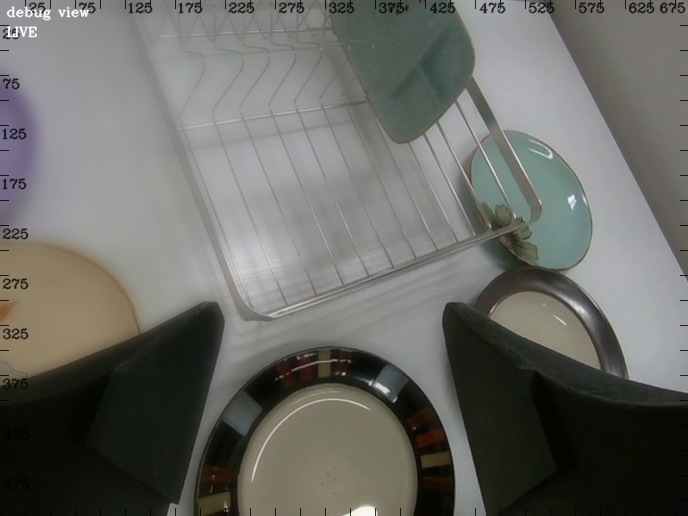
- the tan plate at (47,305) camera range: 32 cm
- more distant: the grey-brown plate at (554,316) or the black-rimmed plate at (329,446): the grey-brown plate
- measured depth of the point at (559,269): 52 cm
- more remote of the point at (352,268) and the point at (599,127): the point at (599,127)
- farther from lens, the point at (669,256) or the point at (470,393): the point at (669,256)
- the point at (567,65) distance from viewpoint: 71 cm
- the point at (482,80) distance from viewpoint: 61 cm
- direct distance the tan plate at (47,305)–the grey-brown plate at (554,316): 51 cm
